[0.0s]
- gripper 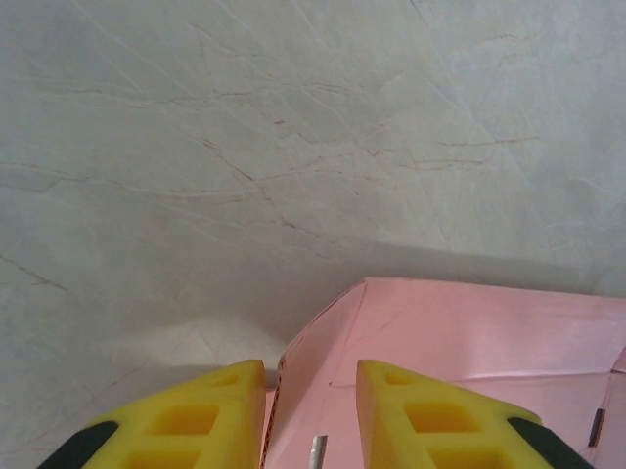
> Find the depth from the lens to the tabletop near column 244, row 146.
It's roughly 4.2 inches from the lens.
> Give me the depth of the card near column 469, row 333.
Looks like 5.7 inches.
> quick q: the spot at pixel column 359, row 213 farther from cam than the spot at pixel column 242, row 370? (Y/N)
Y
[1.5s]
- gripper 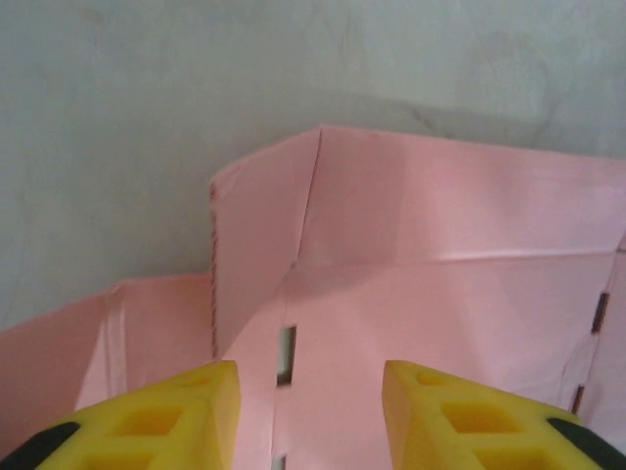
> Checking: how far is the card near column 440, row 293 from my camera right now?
That's 5.3 inches.
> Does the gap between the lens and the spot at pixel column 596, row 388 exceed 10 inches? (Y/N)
N
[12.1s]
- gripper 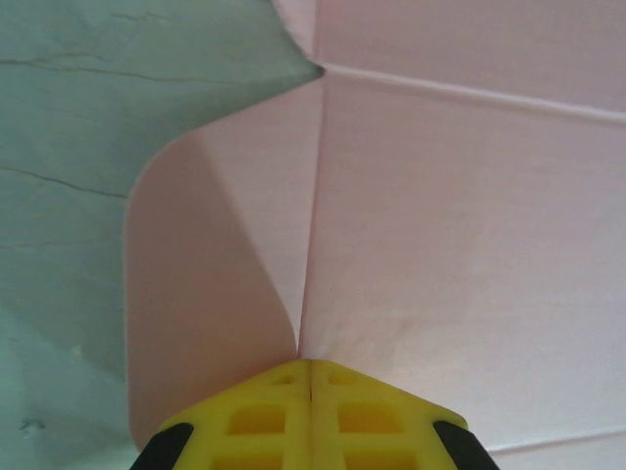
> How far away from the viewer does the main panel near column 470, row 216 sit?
About 3.8 inches.
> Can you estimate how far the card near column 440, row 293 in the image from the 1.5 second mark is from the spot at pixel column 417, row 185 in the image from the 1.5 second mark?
That's roughly 1.6 inches.
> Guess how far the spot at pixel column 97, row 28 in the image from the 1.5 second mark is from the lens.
It's about 3.2 inches away.
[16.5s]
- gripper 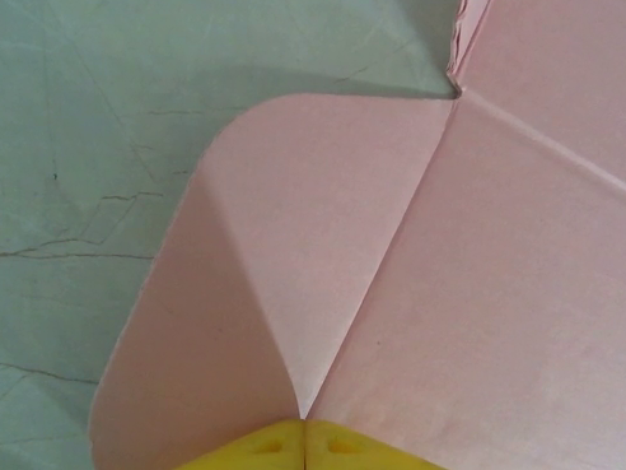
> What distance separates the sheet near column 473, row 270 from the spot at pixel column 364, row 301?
roughly 0.9 inches
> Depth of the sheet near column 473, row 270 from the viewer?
The camera is 3.8 inches from the sheet near column 473, row 270.
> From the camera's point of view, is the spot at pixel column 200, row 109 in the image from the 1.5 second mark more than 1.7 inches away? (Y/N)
Y
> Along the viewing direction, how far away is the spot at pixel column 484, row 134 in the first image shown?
Depth: 5.4 inches.
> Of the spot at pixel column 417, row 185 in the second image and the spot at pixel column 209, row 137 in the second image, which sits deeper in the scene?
Probably the spot at pixel column 417, row 185 in the second image.
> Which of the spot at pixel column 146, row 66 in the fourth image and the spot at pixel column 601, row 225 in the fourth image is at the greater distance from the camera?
The spot at pixel column 601, row 225 in the fourth image is further away.
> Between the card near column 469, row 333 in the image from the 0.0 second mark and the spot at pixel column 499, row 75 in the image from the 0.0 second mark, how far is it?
~3.7 inches
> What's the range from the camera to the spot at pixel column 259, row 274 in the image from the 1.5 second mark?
Its depth is about 4.1 inches.
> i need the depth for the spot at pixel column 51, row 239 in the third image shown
I'd estimate 2.9 inches.
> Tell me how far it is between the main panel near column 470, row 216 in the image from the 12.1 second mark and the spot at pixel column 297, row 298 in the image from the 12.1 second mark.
Straight line: 1.9 inches.
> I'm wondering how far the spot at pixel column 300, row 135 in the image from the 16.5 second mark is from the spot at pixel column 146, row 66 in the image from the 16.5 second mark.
Roughly 1.1 inches.
